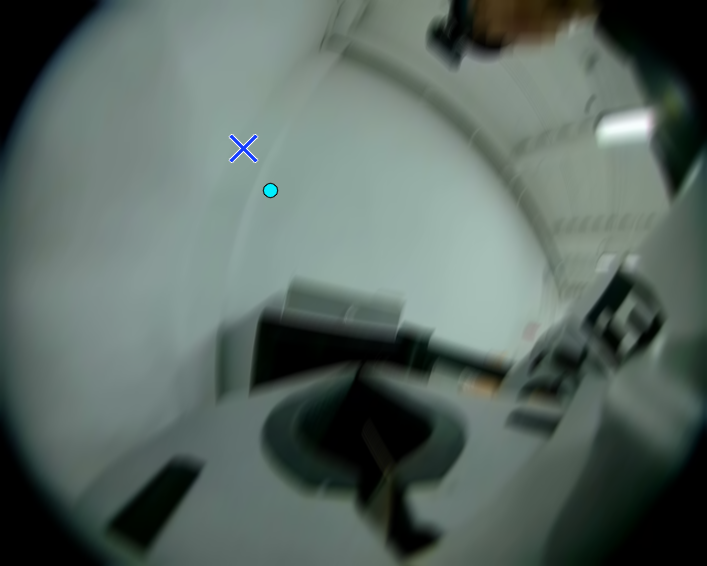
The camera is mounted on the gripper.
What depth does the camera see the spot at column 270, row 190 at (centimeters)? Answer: 55.0 cm.
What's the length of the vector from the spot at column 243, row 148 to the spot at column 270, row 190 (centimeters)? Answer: My estimate is 21.0 cm.
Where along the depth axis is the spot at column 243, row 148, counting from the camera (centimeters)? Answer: Estimated at 46.4 cm.
